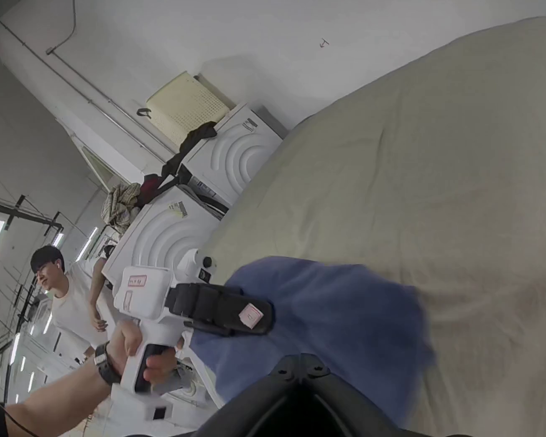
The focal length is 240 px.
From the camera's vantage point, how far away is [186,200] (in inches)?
44.69

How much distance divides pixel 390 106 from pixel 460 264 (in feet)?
1.470

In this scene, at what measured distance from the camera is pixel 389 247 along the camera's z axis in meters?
0.210

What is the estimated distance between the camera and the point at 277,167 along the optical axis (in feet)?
2.854

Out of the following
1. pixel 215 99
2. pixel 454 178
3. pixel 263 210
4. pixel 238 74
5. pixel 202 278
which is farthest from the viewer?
pixel 215 99

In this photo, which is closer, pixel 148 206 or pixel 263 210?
pixel 263 210

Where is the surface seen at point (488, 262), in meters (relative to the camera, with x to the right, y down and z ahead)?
(0.153, 0.025, 0.120)

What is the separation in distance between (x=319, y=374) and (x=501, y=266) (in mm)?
148

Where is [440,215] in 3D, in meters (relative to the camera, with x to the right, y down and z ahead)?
(0.153, -0.008, 0.183)

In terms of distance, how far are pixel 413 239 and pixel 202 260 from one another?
0.249 metres

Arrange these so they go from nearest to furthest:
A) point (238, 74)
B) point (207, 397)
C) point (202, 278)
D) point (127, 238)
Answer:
point (202, 278) → point (127, 238) → point (207, 397) → point (238, 74)

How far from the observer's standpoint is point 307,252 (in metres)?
0.321

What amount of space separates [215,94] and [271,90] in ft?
1.586

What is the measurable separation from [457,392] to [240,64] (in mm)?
1617

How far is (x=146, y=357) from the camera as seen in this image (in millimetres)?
234

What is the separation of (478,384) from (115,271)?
1201 mm

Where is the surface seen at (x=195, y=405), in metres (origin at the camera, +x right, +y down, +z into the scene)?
(-0.517, 1.117, 1.106)

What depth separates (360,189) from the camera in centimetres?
32.3

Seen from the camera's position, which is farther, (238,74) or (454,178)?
(238,74)

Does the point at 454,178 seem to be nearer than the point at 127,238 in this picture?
Yes

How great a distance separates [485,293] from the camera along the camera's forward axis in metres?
0.109

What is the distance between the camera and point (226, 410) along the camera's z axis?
0.058 meters

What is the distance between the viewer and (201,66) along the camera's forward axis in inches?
56.36
